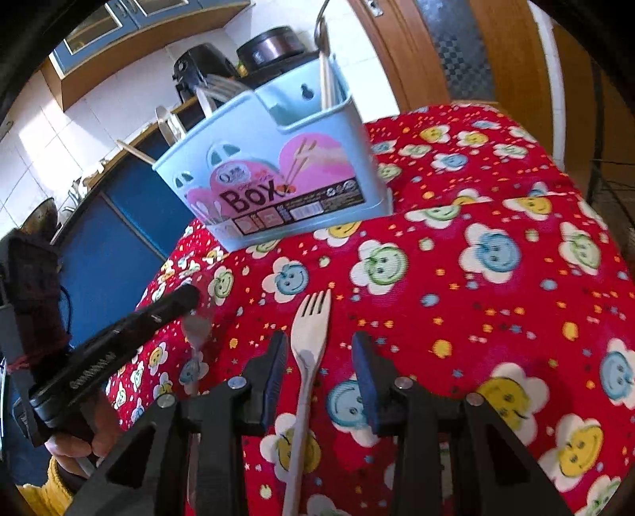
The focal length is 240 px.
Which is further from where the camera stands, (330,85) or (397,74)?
(397,74)

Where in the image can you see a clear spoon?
(196,329)

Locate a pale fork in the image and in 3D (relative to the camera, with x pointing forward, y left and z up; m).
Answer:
(311, 337), at (0.144, 0.004, -0.037)

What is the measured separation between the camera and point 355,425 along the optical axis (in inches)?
4.08

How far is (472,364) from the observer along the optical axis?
0.310 feet

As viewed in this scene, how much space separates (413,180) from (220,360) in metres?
0.238

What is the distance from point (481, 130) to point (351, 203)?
0.703 ft

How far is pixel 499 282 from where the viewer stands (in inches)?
4.31

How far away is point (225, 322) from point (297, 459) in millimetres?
130

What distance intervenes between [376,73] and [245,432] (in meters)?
1.441

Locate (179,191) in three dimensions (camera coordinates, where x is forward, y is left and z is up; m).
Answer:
(0.203, 0.138, 0.084)

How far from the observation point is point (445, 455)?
0.076m

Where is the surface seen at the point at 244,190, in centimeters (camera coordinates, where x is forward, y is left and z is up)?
(18.2, 6.0, 6.9)

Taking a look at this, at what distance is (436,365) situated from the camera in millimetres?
104

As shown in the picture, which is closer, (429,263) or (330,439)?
(330,439)

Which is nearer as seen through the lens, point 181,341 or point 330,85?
point 330,85

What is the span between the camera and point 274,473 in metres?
0.102

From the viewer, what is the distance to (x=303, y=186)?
175 millimetres

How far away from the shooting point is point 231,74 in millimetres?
735
